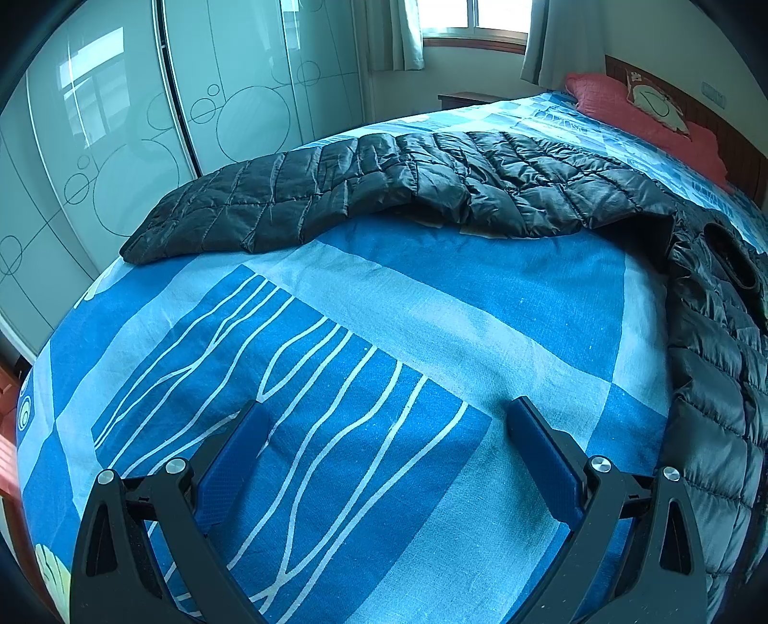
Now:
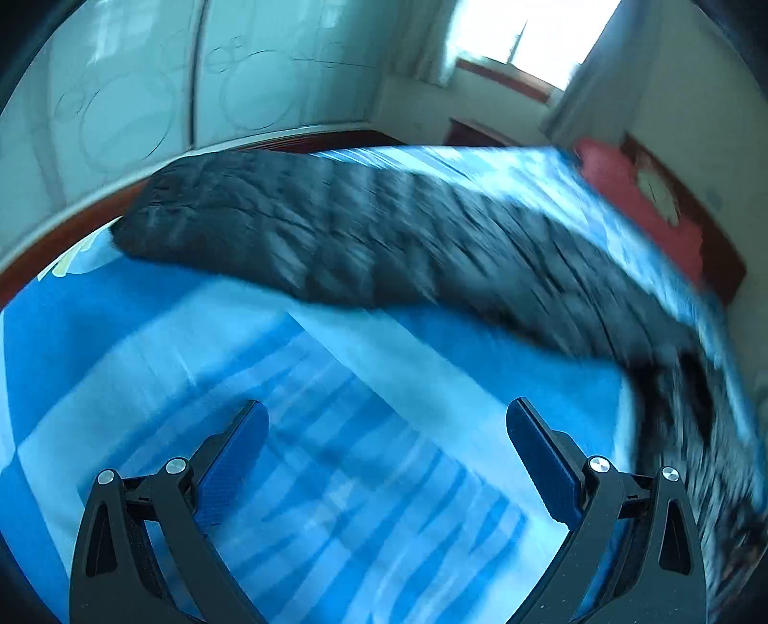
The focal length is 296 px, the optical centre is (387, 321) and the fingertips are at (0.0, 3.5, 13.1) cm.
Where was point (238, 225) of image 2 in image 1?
[207, 217]
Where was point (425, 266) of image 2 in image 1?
[346, 194]
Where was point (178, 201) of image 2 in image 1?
[167, 219]
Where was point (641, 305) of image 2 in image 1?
[616, 173]
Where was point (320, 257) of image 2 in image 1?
[265, 218]
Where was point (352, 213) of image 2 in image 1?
[295, 182]
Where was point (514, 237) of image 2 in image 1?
[458, 154]
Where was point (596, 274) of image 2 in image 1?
[565, 163]
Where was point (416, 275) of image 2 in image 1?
[335, 201]
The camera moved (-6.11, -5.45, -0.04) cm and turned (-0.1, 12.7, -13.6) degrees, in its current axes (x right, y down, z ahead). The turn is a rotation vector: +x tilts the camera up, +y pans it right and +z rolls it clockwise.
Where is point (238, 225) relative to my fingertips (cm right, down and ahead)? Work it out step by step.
In image 1: (207, 217)
Lens distortion: too large to triangulate
Depth by eye ~ 14.6 cm
Right of the camera ~ -8.4 cm
Down from the camera ~ -5.5 cm
From the fingertips = (right, down, depth) - fingertips = (-8.4, -5.5, 14.6) - (0.0, 3.5, 13.1) = (-8.4, -9.0, 1.5) cm
Between the fingers? no
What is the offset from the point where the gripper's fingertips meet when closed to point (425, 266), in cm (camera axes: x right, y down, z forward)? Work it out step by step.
In image 1: (346, 194)
Lens distortion: small
With the camera's turn undone = (346, 194) rotated by (0.1, -12.7, 13.6) degrees = (310, 173)
Shift in x = 310 - 425 = -115 px
Pixels from centre = 310 - 387 = -77 px
Depth = (focal length * move right - pixels from centre * move ahead) / shift = (296 * (-6.11) - (-77) * (-0.04)) / (-115) = (-1808.56 - 3.08) / (-115) = -1811.64 / (-115) = 15.8 cm
Right of the camera = (x - centre x) * depth / focal length = (425 - 387) * 15.8 / 296 = 2.0 cm
Down from the camera = (y - centre y) * depth / focal length = (266 - 321) * 15.8 / 296 = -2.9 cm
From the fingertips = (right, down, depth) - fingertips = (2.0, -2.9, 15.8) - (0.0, 3.5, 13.1) = (2.0, -6.4, 2.7) cm
Between the fingers? no
